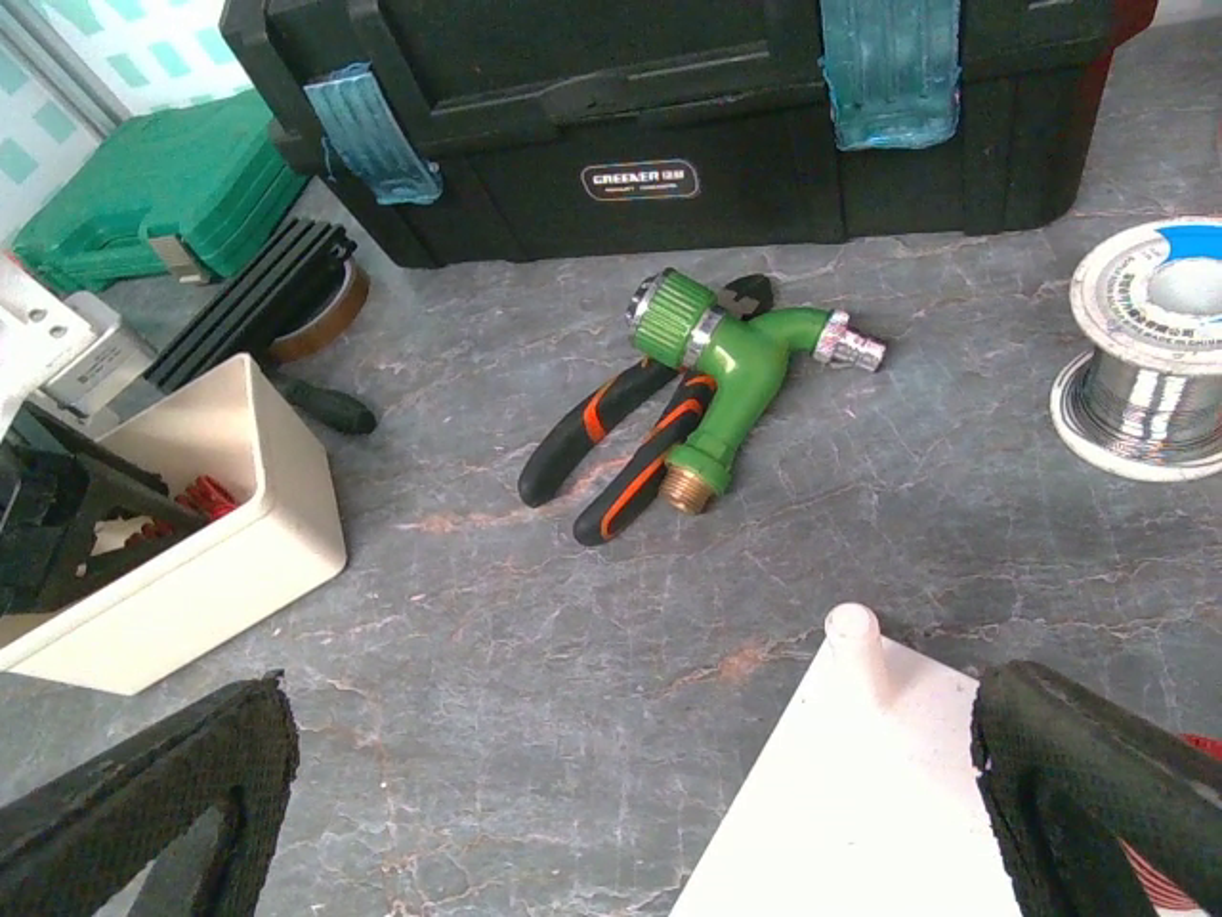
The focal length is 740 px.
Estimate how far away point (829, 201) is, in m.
0.340
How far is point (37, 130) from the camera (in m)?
0.667
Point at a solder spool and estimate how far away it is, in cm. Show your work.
Pixel: (1138, 400)
Edges: (1136, 228), (1136, 478)
Size in the image = 478 − 228 = 250 px
Actual size ≈ 8.5 cm
Distance = focal length × actual size / size in the image = 740 × 8.5 / 250 = 25.2 cm
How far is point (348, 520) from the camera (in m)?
0.379
